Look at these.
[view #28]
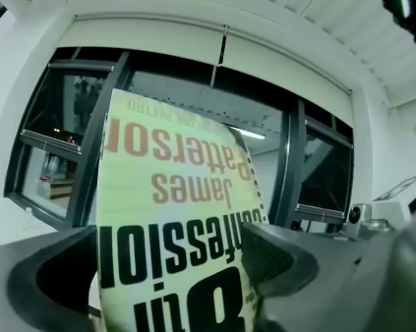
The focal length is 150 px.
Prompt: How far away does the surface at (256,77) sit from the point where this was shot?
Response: 44.8 inches.

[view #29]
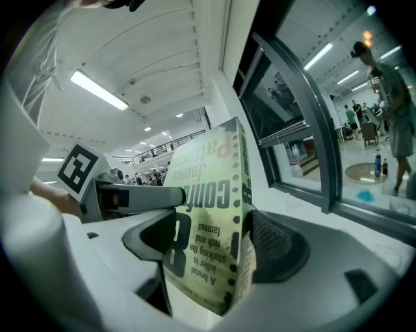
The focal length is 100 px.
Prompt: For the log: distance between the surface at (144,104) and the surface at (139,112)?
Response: 13.4 inches.

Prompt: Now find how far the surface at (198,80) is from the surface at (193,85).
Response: 6.6 inches.

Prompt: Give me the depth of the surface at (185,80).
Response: 64.9 inches.

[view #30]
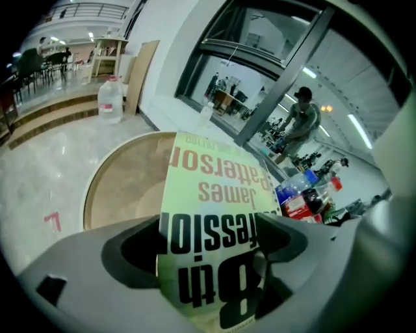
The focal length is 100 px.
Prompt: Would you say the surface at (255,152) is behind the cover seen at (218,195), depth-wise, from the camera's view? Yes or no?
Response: Yes.

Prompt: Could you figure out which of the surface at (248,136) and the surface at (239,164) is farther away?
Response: The surface at (248,136).

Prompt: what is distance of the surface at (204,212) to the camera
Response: 3.8 inches.

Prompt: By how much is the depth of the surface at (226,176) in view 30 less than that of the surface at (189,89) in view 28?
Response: 103.7 inches.

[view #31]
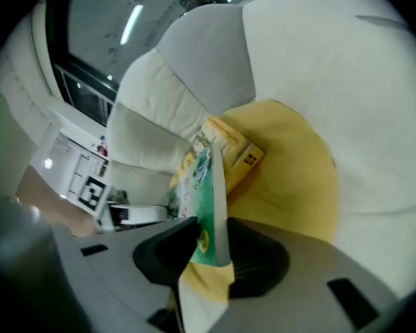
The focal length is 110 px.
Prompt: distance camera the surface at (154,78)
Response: 9.3 inches.

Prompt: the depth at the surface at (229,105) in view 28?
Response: 123.9 inches.

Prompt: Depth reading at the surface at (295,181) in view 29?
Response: 43.7 inches.

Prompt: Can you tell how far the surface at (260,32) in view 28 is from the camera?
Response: 44.3 inches.

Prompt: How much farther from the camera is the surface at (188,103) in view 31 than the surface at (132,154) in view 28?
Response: 7.0 inches.

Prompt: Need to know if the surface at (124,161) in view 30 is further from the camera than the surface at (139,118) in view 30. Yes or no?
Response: No.

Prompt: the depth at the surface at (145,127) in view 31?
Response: 12.2 inches.

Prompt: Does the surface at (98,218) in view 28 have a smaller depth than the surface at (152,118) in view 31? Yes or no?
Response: Yes.

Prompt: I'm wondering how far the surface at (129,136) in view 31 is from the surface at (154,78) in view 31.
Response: 7.9 inches.

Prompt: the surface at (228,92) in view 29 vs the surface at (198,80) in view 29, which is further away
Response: The surface at (198,80) in view 29.

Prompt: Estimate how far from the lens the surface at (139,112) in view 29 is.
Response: 79.7 inches.

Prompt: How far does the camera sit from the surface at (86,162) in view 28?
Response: 32.3 inches.

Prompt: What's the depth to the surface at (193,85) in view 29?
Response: 74.4 inches.

